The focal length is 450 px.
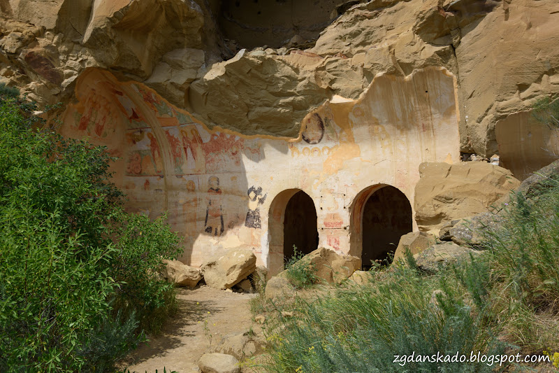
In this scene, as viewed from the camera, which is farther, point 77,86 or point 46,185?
point 77,86

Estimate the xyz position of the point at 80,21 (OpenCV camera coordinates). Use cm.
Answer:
(-412, -342, 931)

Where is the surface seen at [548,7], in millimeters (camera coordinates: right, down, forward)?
(4029, -2675, 6715)

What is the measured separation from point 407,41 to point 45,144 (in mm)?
6290

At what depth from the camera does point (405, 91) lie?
28.2 ft

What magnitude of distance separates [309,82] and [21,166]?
6.13 meters

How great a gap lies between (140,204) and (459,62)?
806 cm

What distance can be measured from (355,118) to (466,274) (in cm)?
645

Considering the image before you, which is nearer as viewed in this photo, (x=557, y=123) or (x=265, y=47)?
(x=557, y=123)

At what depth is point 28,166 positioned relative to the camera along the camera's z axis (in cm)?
462

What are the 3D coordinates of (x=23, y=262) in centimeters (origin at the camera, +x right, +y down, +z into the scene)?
(-193, 57, 338)

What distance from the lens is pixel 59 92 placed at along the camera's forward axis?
9305mm

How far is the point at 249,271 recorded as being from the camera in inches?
334

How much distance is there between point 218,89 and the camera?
10.0m

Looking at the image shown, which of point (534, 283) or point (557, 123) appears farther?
point (557, 123)

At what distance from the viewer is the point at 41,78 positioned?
355 inches

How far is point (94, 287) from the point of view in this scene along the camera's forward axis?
11.7 ft

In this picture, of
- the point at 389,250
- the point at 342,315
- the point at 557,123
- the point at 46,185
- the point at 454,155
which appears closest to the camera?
the point at 342,315

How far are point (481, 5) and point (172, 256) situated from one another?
6210mm

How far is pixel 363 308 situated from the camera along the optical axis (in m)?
3.21

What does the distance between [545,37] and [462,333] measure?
5.91 meters

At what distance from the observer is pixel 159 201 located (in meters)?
11.3

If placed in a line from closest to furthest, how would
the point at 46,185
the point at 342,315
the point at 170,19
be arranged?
the point at 342,315 < the point at 46,185 < the point at 170,19
